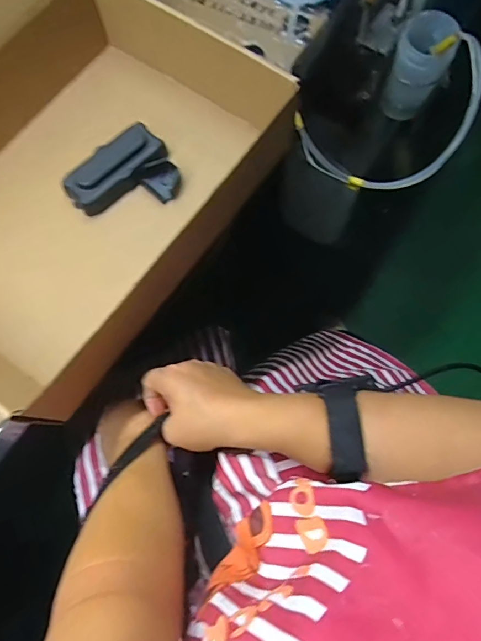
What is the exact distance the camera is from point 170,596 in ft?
0.82

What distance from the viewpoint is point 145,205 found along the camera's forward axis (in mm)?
444

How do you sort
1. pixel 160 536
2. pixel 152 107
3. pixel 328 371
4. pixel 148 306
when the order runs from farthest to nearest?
pixel 328 371
pixel 152 107
pixel 148 306
pixel 160 536

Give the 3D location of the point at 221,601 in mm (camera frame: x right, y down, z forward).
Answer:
(-10, 149, 227)

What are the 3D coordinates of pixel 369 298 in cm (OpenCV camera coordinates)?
(36.3, -6.2, 119.6)

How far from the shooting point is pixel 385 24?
0.58 metres

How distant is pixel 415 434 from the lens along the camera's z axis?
276 millimetres

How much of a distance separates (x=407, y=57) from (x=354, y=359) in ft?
1.36

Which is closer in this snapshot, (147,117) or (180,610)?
(180,610)

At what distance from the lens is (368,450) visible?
0.28 m

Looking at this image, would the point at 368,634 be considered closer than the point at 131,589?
Yes

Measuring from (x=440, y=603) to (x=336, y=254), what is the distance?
3.574 feet

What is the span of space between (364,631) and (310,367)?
0.42 metres

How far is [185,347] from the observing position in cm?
61.8

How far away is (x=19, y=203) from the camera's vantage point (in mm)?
462

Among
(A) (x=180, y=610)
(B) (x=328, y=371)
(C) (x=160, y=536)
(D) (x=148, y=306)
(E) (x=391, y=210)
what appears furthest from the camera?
(E) (x=391, y=210)

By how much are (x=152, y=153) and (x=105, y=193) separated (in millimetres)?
61

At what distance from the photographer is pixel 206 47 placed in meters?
0.40

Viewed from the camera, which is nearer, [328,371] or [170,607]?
[170,607]

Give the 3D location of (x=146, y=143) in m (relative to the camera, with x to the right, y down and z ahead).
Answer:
(-0.095, -0.180, 0.433)

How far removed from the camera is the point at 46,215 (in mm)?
463

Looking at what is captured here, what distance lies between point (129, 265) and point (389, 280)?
0.88m

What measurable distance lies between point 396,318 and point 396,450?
97.2 cm
